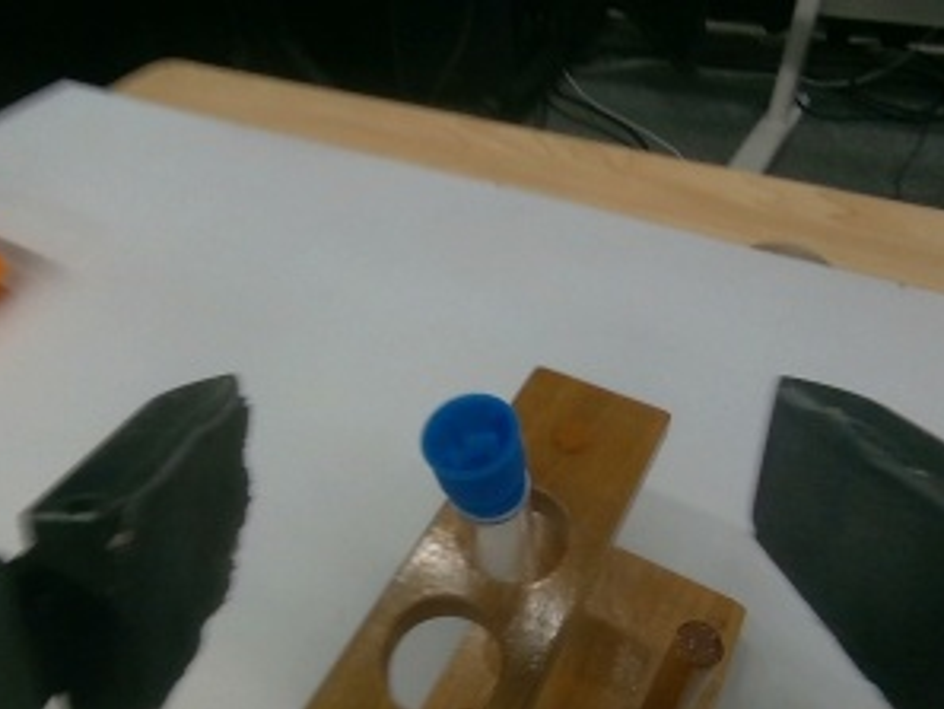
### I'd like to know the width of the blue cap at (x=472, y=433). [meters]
0.015

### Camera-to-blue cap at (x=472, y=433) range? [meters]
0.114

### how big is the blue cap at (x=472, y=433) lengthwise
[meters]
0.021

